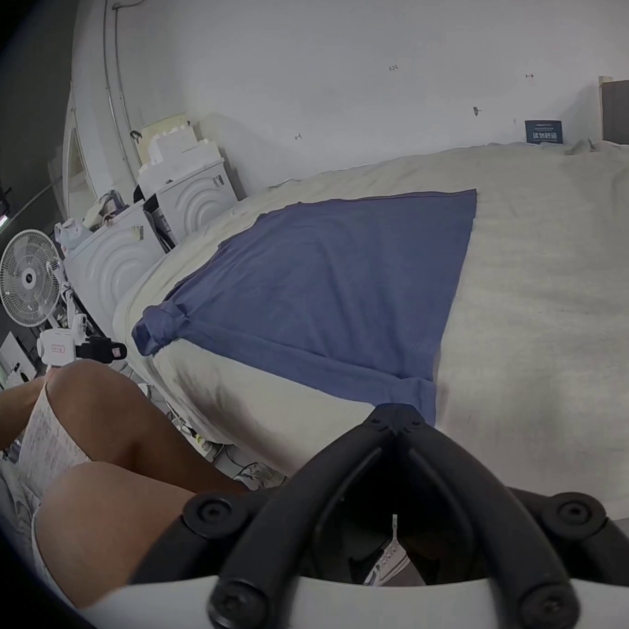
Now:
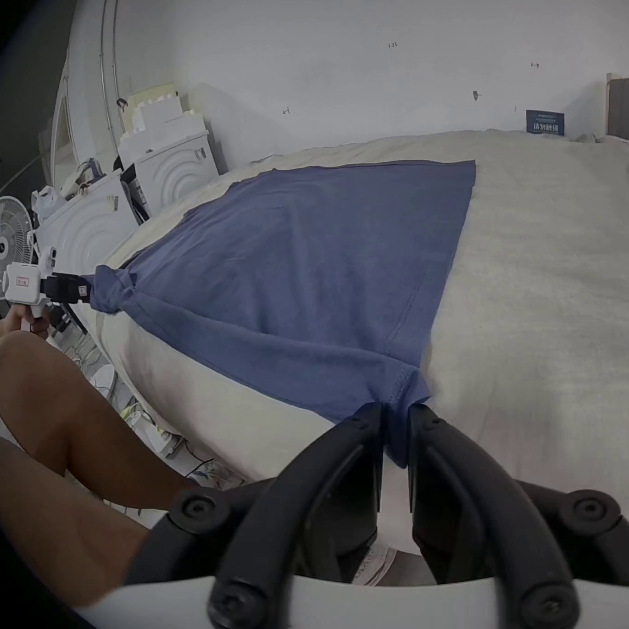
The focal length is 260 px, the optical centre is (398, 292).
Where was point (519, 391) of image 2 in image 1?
[498, 378]
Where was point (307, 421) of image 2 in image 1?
[365, 405]
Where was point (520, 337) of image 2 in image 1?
[501, 343]
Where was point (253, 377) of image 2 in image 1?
[323, 381]
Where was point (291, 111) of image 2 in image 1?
[303, 137]
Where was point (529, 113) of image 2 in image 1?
[527, 123]
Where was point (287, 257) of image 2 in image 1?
[332, 291]
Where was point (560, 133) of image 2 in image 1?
[559, 141]
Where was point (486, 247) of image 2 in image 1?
[482, 276]
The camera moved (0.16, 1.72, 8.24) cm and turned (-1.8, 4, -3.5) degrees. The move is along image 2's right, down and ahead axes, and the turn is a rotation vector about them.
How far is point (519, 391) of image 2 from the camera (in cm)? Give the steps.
In image 1: (498, 378)
Lens distortion: too large to triangulate
Depth ≈ 11.7 cm
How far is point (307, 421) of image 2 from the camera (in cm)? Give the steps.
In image 1: (365, 405)
Lens distortion: too large to triangulate
Depth ≈ 12.5 cm
